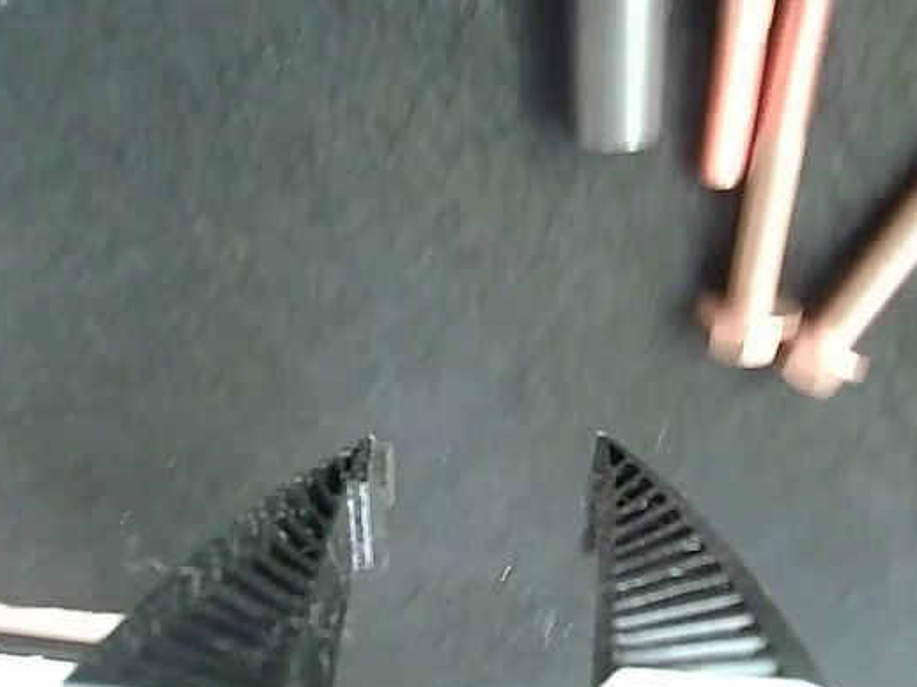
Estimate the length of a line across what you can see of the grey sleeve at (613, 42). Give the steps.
True size: about 1.7 cm
Endpoints: (571, 41), (665, 45)
Size in the image = sqrt((665 - 571)^2 + (45 - 41)^2) = 94 px
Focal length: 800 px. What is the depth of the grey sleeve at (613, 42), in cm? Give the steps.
Distance from the camera = focal length * true size / size in the image = 800 * 1.7 / 94 = 14.5 cm
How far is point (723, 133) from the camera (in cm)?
15.8
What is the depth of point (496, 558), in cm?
22.4
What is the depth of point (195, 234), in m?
0.182
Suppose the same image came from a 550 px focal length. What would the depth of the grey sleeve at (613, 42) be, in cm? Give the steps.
Distance from the camera = focal length * true size / size in the image = 550 * 1.7 / 94 = 9.9 cm
